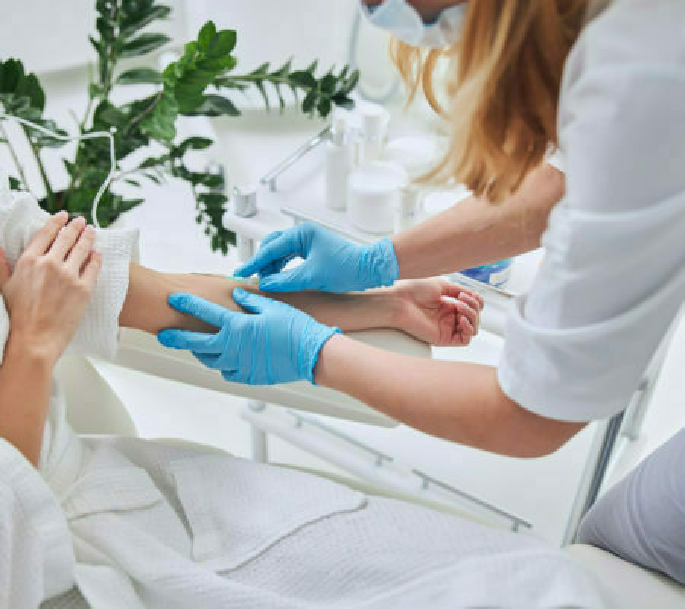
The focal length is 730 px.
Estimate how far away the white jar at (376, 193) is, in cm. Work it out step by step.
Edge pixels: (376, 161), (376, 235)
Actual span ≈ 12.7 cm
Span in pixels = 235 − 161 = 74 px
Depth = focal length × actual span ÷ span in pixels = 730 × 12.7 ÷ 74 = 125.3 cm
